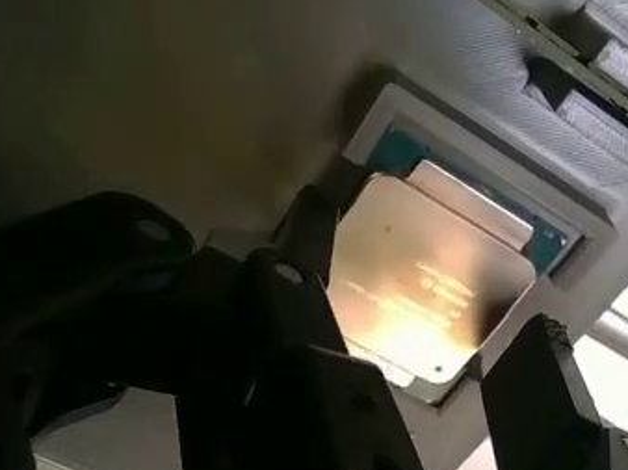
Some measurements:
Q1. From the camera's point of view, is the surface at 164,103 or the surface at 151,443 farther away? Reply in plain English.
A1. The surface at 151,443, it's more distant.

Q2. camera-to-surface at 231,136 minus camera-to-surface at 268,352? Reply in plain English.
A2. It's 0.06 meters farther away.

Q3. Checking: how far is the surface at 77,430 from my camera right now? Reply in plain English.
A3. About 0.20 meters from the camera.

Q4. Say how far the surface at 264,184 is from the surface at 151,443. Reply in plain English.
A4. Straight line: 0.08 meters.

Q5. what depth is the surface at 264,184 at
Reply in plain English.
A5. It's about 0.16 meters away.

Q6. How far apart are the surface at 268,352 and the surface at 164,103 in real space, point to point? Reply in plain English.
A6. About 0.08 meters, straight-line.

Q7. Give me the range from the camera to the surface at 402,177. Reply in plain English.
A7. Approximately 0.15 meters.

